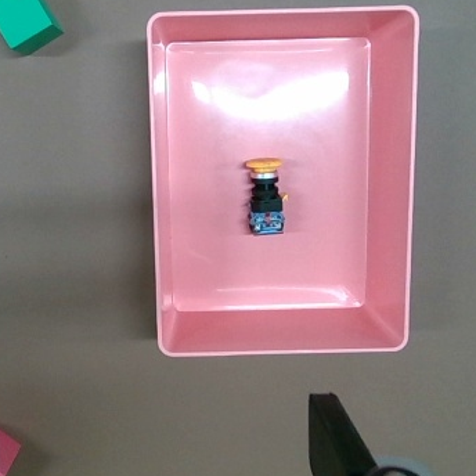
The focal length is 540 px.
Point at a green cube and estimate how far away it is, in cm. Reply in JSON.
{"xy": [24, 17], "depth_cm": 52.3}
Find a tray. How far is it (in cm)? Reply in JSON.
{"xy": [157, 179], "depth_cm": 51.4}
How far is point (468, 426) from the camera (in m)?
0.630
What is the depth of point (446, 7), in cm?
55.6
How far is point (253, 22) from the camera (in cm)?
51.1
